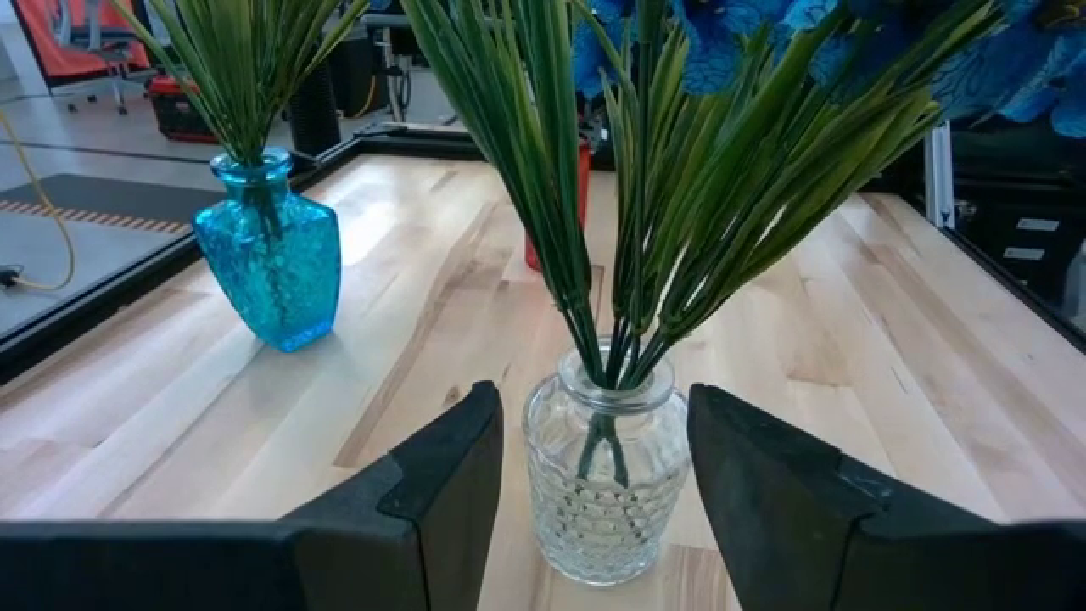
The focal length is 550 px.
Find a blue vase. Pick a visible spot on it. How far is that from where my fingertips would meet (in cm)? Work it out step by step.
Where the fingertips would meet: pixel (598, 406), depth ≈ 11.0 cm
Blue vase: pixel (268, 231), depth ≈ 33.4 cm
Forward = object depth - fingertip depth = 33.4 - 11.0 = 22.4 cm
Right of the fingertips ≈ -18.1 cm
Down from the fingertips ≈ -6.7 cm
Straight-line distance = √(forward² + right² + down²) = √(22.4² + (-18.1)² + (-6.7)²) = 29.6 cm
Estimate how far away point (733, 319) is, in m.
0.432
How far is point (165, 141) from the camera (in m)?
3.512
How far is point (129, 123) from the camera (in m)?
3.845
